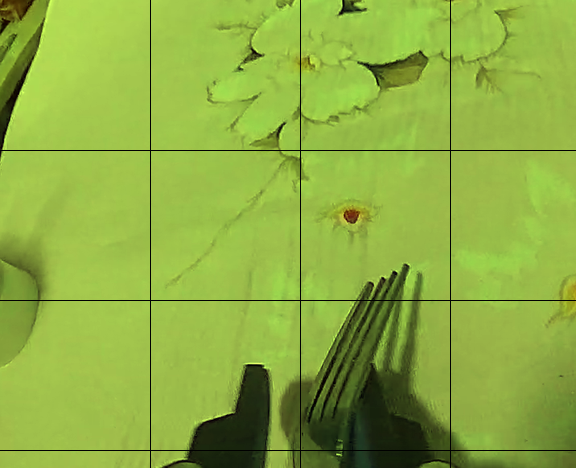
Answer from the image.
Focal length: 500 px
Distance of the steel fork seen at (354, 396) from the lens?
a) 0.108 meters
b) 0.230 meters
a

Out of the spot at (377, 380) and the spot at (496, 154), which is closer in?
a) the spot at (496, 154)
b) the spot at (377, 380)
b

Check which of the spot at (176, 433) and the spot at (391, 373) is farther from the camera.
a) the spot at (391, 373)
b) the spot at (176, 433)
b

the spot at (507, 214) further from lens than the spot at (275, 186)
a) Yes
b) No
b

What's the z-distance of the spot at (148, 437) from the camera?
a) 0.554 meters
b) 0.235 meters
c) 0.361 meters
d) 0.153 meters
d

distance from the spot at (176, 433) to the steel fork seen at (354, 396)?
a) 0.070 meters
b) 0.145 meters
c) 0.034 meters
a

